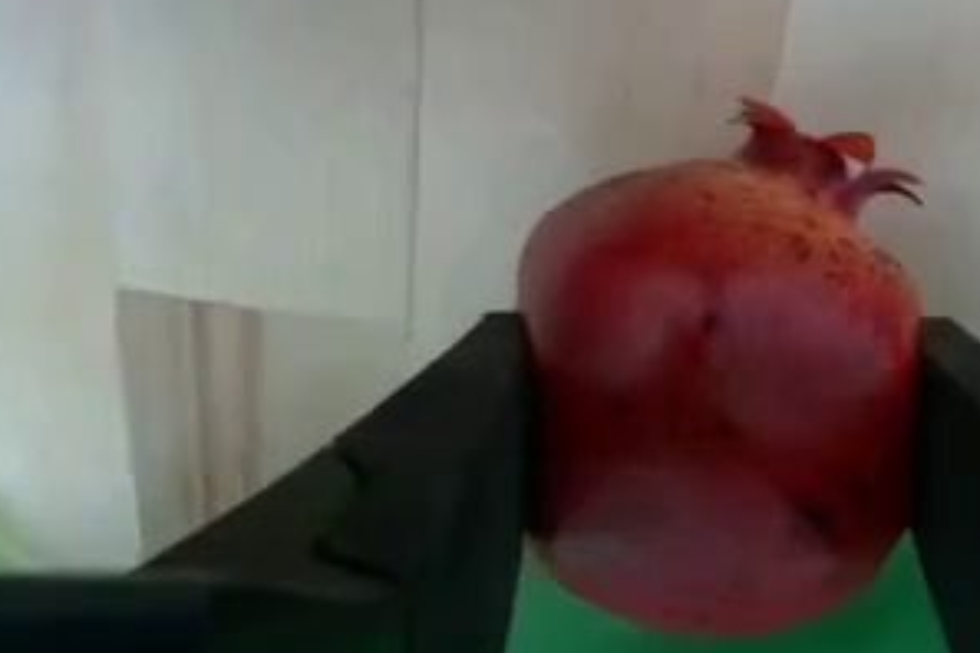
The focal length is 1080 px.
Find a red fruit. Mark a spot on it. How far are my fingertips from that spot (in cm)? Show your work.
Where the fingertips would meet: at (715, 358), depth: about 10.9 cm
Red fruit: at (717, 301), depth: about 9.3 cm
Forward = object depth - fingertip depth = 9.3 - 10.9 = -1.6 cm
Right of the fingertips: about -0.1 cm
Down from the fingertips: about -0.8 cm
Distance = sqrt(forward^2 + right^2 + down^2) = sqrt((-1.6)^2 + (-0.1)^2 + (-0.8)^2) = 1.8 cm
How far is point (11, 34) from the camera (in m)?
0.138
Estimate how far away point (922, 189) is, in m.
0.134
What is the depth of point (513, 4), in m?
0.130
